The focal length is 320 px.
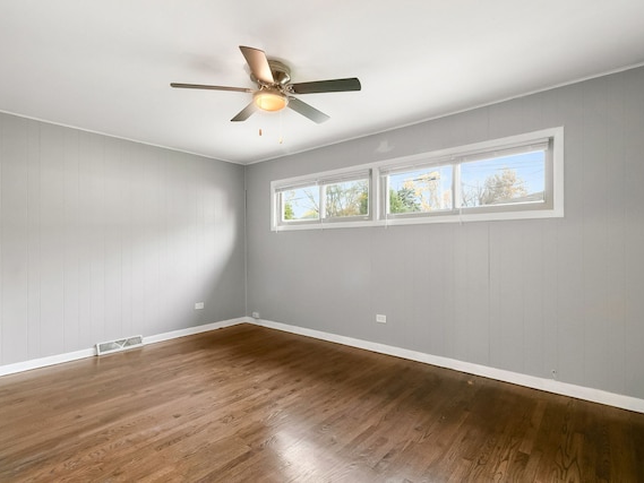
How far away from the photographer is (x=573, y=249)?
2.62 metres

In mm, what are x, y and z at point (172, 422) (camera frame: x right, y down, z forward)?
(-1089, 1325, 2381)

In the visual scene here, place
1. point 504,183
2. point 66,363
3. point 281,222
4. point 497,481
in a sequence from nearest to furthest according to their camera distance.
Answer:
point 497,481 < point 504,183 < point 66,363 < point 281,222

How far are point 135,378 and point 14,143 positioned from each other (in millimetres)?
2721

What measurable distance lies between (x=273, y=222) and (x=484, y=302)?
127 inches

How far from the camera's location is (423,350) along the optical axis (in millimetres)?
3461

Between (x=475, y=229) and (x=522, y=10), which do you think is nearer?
(x=522, y=10)

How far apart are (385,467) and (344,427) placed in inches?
18.9

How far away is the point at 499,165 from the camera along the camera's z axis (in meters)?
3.04

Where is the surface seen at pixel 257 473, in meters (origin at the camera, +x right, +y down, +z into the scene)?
(-0.36, 1.31, 1.82)

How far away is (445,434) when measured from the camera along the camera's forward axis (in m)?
2.16

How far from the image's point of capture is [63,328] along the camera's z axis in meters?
3.70

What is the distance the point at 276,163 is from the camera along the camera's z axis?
504 centimetres

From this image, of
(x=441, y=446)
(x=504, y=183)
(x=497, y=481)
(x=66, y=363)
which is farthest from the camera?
(x=66, y=363)

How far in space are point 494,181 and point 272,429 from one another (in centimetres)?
289

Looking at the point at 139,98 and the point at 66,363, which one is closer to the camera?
the point at 139,98

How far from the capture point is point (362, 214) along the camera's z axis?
4.07 meters

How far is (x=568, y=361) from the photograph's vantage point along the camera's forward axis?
8.64ft

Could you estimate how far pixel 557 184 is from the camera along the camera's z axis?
268 cm

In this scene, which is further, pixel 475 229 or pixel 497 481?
pixel 475 229

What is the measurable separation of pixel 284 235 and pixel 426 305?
239 centimetres

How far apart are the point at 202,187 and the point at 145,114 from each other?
1639 mm

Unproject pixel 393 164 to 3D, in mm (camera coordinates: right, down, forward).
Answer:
(841, -902, 3737)
